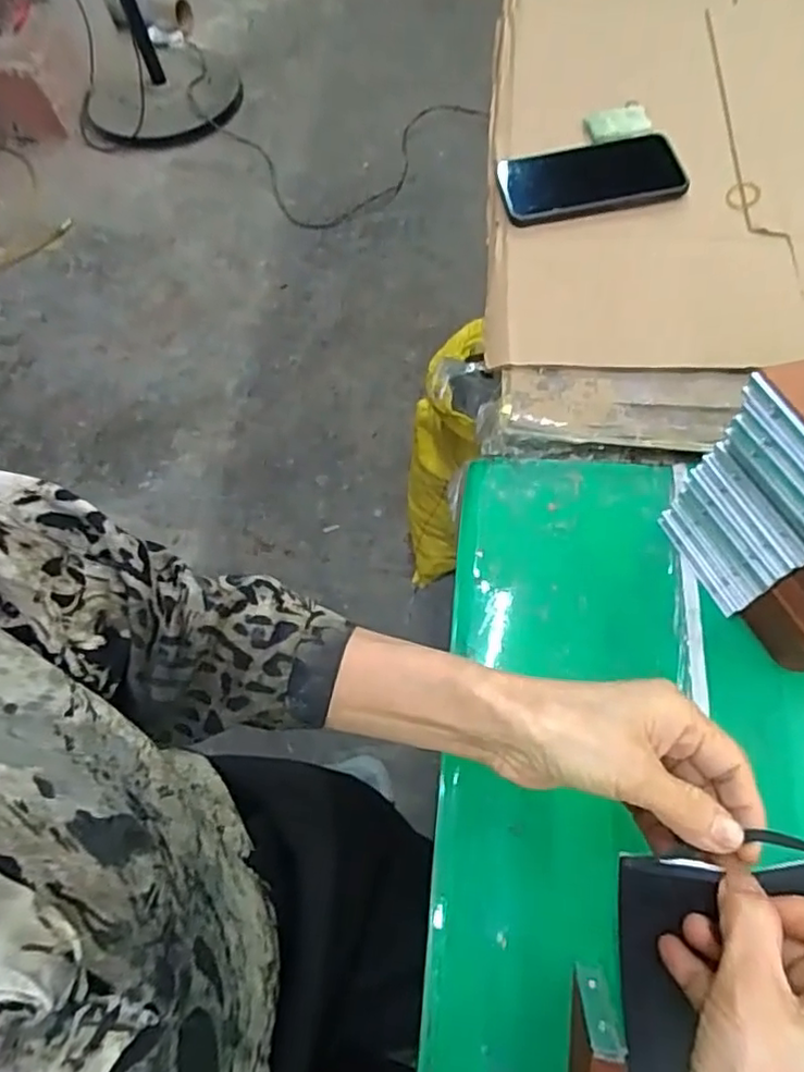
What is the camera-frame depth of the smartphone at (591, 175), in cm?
60.9
